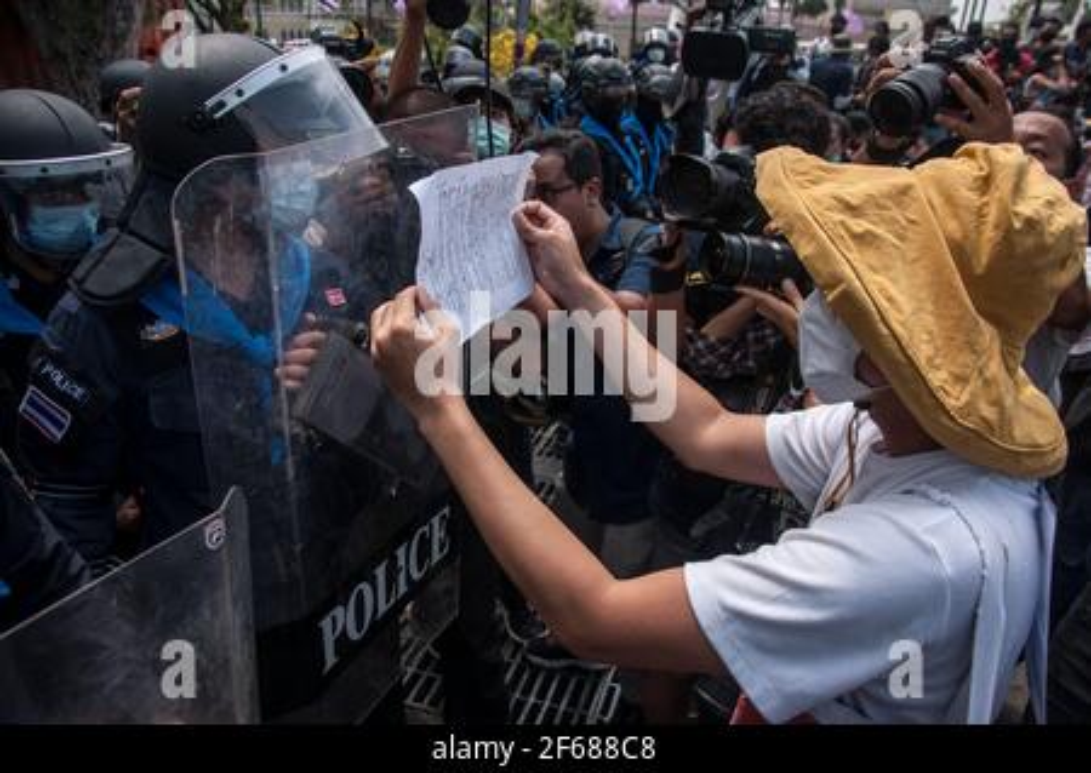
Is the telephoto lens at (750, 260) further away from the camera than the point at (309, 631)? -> yes
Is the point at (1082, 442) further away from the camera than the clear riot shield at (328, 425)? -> yes
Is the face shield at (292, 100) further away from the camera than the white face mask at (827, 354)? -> yes
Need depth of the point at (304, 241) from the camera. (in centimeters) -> 157.3 cm
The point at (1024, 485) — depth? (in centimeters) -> 156.1 cm
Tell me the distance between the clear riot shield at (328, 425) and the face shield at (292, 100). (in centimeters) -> 53.5 cm
